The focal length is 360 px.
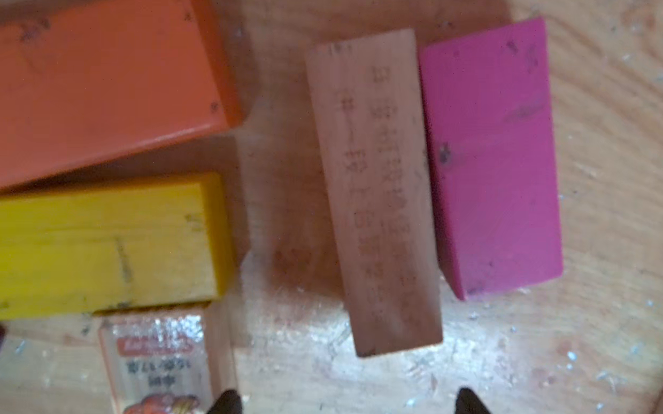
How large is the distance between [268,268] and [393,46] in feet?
0.214

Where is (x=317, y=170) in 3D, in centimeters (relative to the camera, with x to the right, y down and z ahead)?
(-0.4, -0.9, 9.9)

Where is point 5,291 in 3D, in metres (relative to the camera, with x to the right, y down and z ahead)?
(-0.079, 0.019, 0.091)

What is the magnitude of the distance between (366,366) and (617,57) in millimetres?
108

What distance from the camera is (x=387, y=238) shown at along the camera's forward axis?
0.296ft

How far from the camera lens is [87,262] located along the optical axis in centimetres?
8.9

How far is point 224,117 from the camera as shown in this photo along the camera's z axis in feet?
0.264

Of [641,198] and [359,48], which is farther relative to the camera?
[641,198]

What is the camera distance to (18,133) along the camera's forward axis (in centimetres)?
8.1

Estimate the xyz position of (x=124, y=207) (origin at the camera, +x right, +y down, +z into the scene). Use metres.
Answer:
(-0.048, 0.000, 0.086)

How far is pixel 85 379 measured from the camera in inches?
4.51

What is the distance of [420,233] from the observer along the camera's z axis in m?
0.090

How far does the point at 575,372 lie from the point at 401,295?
0.239 feet

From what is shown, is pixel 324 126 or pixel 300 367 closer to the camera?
pixel 324 126

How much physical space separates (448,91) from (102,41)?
7.5cm

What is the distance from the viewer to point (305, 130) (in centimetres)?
9.6

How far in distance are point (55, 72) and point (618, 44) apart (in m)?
0.133

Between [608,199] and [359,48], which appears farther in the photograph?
[608,199]

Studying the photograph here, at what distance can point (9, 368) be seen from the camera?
113 millimetres

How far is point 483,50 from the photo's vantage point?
77 millimetres
